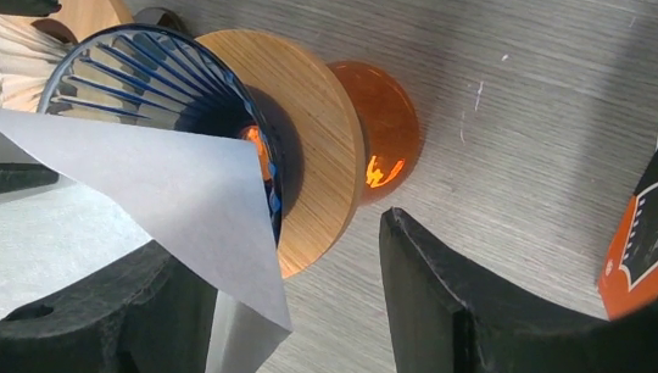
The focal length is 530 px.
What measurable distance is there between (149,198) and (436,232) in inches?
9.29

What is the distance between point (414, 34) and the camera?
0.308 metres

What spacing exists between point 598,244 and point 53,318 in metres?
0.293

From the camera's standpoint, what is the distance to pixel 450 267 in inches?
3.84

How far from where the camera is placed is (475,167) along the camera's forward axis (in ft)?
1.022

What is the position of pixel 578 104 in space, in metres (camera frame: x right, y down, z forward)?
(0.134, -0.044, 0.285)

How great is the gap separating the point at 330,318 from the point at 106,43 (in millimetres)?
261

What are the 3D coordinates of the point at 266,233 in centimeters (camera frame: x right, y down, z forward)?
(-1.6, 1.2, 13.6)

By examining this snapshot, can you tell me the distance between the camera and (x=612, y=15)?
270 millimetres

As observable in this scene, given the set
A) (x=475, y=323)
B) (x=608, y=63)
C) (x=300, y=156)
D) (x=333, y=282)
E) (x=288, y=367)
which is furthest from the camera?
(x=288, y=367)

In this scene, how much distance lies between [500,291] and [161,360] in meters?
0.056

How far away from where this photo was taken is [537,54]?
0.940ft

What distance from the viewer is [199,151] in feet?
0.471

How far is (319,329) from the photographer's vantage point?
373 mm

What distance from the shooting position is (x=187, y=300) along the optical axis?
0.105 m

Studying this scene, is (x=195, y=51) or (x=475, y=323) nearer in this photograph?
(x=475, y=323)

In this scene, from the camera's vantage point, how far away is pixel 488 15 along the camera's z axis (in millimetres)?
291

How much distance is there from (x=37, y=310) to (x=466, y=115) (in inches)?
10.58

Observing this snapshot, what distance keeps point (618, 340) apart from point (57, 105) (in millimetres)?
172

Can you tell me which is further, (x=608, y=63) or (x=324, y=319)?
(x=324, y=319)

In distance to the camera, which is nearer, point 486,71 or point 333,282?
point 486,71

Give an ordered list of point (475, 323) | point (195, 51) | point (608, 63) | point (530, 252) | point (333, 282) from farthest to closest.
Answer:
point (333, 282) → point (530, 252) → point (608, 63) → point (195, 51) → point (475, 323)

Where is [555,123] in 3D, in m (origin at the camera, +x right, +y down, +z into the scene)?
(0.124, -0.035, 0.291)
